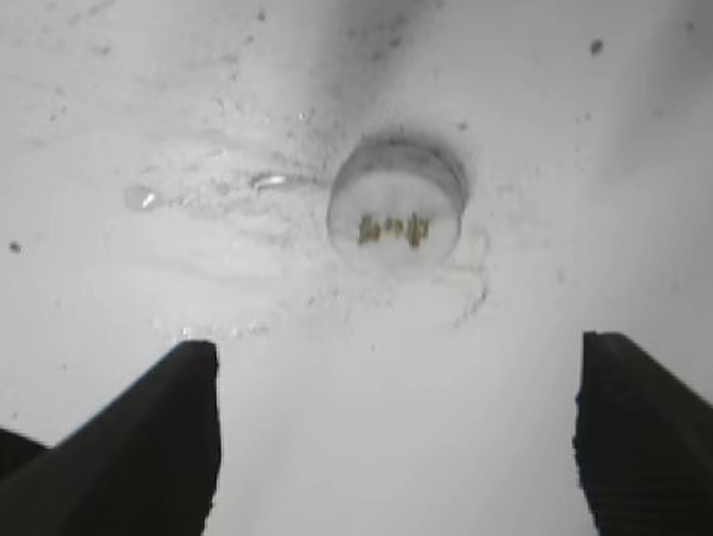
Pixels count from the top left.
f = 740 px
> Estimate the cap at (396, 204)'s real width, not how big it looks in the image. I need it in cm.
About 2.9 centimeters across.
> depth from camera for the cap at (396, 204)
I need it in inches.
Looks like 6.1 inches.
